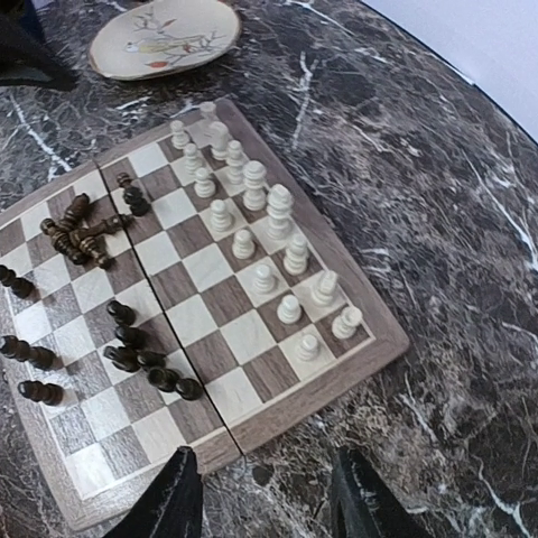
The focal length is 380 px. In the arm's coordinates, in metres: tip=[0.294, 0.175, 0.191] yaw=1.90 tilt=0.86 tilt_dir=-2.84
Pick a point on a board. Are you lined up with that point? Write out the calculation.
Board: at (102, 443)
Going straight down, the gripper lands at: (261, 444)
Offset right in the picture ≈ -0.112 m
Offset up in the picture ≈ -0.005 m
Picture right, in the arm's axes = (cos(yaw), sin(yaw)) = (cos(1.90), sin(1.90)) = (-0.323, 0.946)
Picture up, in the arm's axes = (-sin(yaw), cos(yaw)) = (-0.946, -0.323)
Move = offset right × picture right + offset up × picture up = -0.112 × (-0.323, 0.946) + (-0.005) × (-0.946, -0.323) = (0.041, -0.104) m
New position = tip + move = (0.294, 0.175) + (0.041, -0.104) = (0.335, 0.071) m
Distance to move = √(0.041² + (-0.104)²) = 0.112 m
Lined up (within 0.02 m)? 0.112 ≥ 0.02, so no
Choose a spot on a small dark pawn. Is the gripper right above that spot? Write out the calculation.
Small dark pawn: at (161, 378)
Going straight down, the gripper lands at: (261, 444)
Offset right in the picture ≈ -0.061 m
Offset up in the picture ≈ 0.040 m
Picture right, in the arm's axes = (cos(yaw), sin(yaw)) = (cos(1.90), sin(1.90)) = (-0.323, 0.946)
Picture up, in the arm's axes = (-sin(yaw), cos(yaw)) = (-0.946, -0.323)
Move = offset right × picture right + offset up × picture up = -0.061 × (-0.323, 0.946) + 0.040 × (-0.946, -0.323) = (-0.018, -0.071) m
New position = tip + move = (0.294, 0.175) + (-0.018, -0.071) = (0.276, 0.104) m
Distance to move = √((-0.018)² + (-0.071)²) = 0.073 m
Lined up (within 0.02 m)? 0.073 ≥ 0.02, so no
